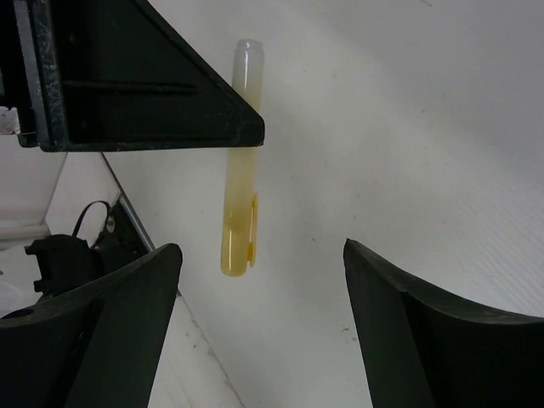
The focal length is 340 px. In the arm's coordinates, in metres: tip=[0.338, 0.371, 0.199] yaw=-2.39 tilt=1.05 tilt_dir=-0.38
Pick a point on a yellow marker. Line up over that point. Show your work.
Yellow marker: at (239, 246)
Spot straight below the gripper: (386, 232)
Gap right in the picture ≈ -0.027 m
Gap up in the picture ≈ -0.001 m
Picture right, in the arm's axes = (cos(yaw), sin(yaw)) = (cos(-2.39), sin(-2.39)) = (-0.731, -0.683)
Picture up, in the arm's axes = (-sin(yaw), cos(yaw)) = (0.683, -0.731)
Move = gap right × picture right + gap up × picture up = -0.027 × (-0.731, -0.683) + (-0.001) × (0.683, -0.731) = (0.019, 0.019) m
New position = tip + move = (0.338, 0.371) + (0.019, 0.019) = (0.357, 0.390) m
Length of the move = √(0.019² + 0.019²) = 0.027 m
Lined up already (within 0.02 m)? 0.027 ≥ 0.02, so no
